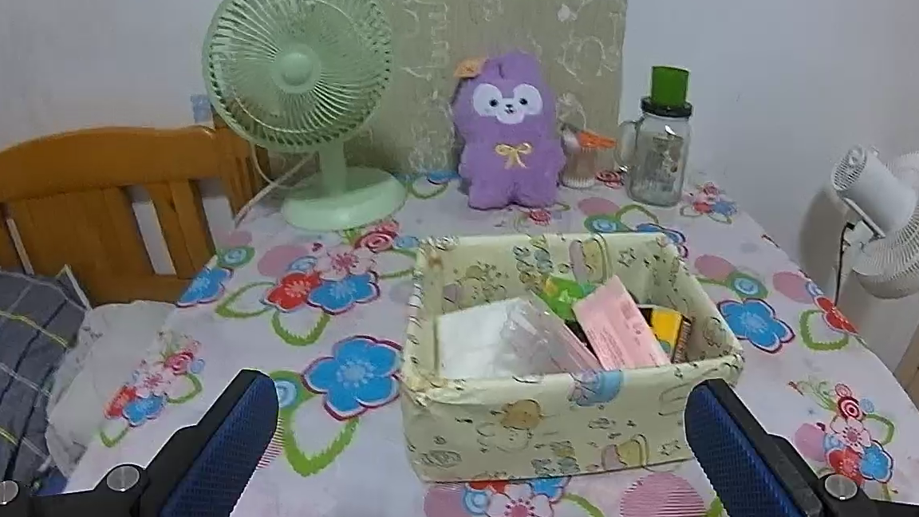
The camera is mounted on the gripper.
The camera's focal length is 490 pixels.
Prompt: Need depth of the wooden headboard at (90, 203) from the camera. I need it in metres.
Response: 0.707 metres

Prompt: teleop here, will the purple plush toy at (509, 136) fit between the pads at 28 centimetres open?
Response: yes

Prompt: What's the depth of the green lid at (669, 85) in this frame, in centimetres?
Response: 58.0 centimetres

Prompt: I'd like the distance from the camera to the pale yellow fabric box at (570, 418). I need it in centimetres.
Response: 25.1 centimetres

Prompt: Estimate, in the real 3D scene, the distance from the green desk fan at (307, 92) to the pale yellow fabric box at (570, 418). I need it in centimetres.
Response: 40.2 centimetres

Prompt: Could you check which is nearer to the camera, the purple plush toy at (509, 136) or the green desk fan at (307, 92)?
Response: the green desk fan

